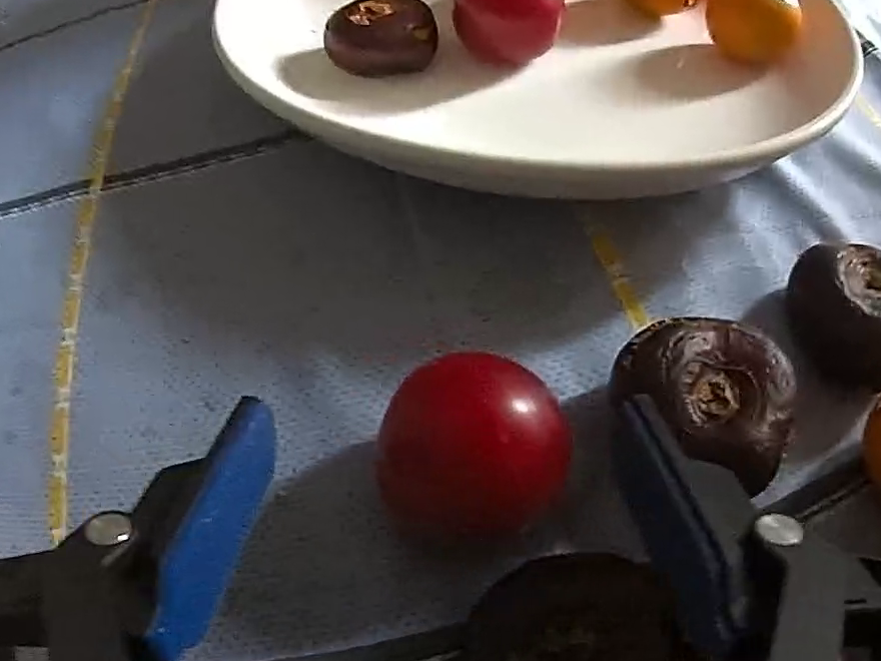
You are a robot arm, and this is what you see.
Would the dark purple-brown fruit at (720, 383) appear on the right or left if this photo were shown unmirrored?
Right.

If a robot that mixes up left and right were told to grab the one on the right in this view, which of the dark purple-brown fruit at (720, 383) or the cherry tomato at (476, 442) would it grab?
The cherry tomato.

